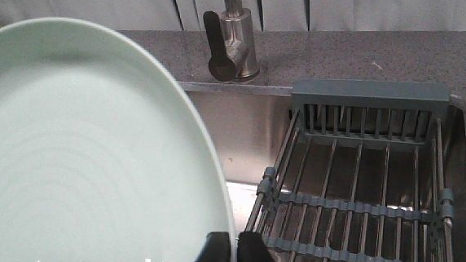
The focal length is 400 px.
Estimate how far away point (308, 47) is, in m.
0.653
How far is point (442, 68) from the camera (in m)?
0.546
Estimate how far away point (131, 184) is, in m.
0.165
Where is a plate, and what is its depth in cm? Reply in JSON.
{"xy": [100, 188], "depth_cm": 16.8}
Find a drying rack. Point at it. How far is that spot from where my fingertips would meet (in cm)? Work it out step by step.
Where the fingertips would meet: at (234, 261), depth: about 12.0 cm
Drying rack: at (352, 215), depth: about 47.3 cm
Ahead = object depth - fingertip depth = 47.3 - 12.0 = 35.3 cm
Right of the fingertips: about 13.8 cm
Down from the fingertips: about 3.4 cm
Straight-line distance = sqrt(ahead^2 + right^2 + down^2) = sqrt(35.3^2 + 13.8^2 + 3.4^2) = 38.1 cm
